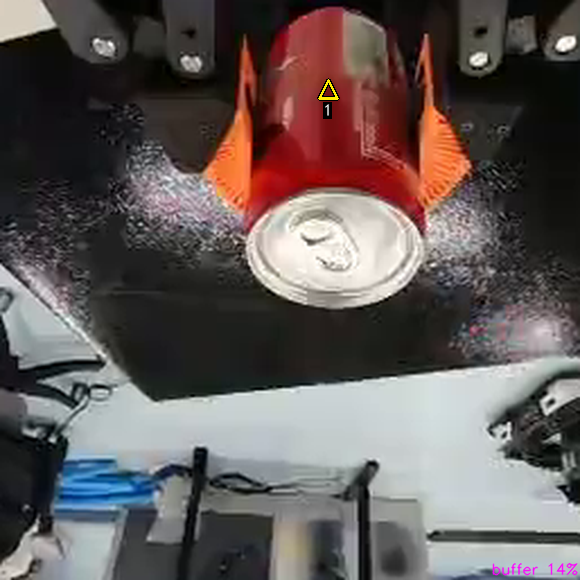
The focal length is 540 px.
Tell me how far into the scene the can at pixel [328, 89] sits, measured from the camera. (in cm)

17.3 cm

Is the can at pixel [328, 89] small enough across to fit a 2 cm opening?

nope

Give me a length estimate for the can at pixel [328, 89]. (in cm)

11.0 cm

